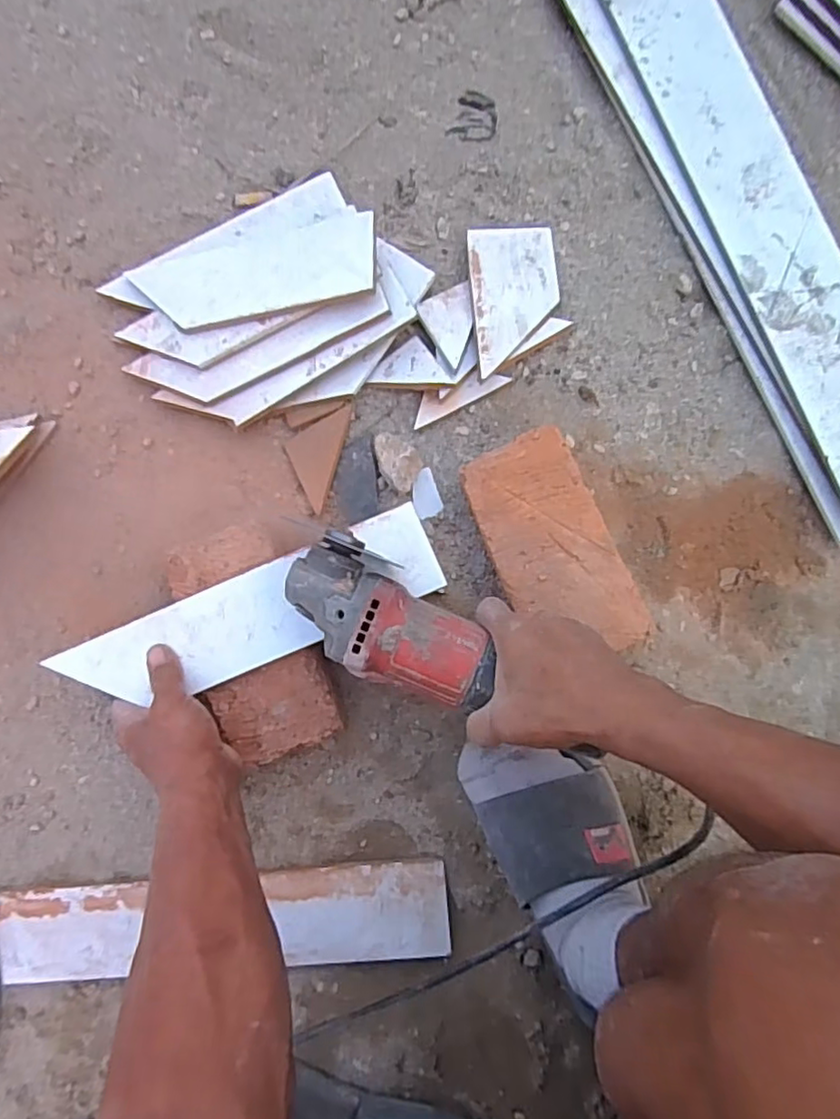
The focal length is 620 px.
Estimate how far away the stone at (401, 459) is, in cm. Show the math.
Edge pixels: (382, 432), (406, 494)
Real size ≈ 5.6 cm
Apparent size = √((406 − 382)² + (494 − 432)²) = 66 px
Depth = focal length × real size ÷ apparent size = 620 × 5.6 ÷ 66 = 52.6 cm
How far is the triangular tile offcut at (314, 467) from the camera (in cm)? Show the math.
Edge pixels: (349, 403), (316, 516)
Real size ≈ 10.2 cm
Apparent size = √((349 − 316)² + (516 − 403)²) = 118 px
Depth = focal length × real size ÷ apparent size = 620 × 10.2 ÷ 118 = 53.6 cm
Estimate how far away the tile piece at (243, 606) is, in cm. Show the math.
Edge pixels: (88, 687), (428, 537)
Real size ≈ 29.3 cm
Apparent size = √((428 − 88)² + (687 − 537)²) = 372 px
Depth = focal length × real size ÷ apparent size = 620 × 29.3 ÷ 372 = 48.8 cm
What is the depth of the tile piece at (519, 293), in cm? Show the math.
Edge pixels: (470, 230), (485, 379)
Real size ≈ 12.5 cm
Apparent size = √((485 − 470)² + (379 − 230)²) = 150 px
Depth = focal length × real size ÷ apparent size = 620 × 12.5 ÷ 150 = 51.7 cm
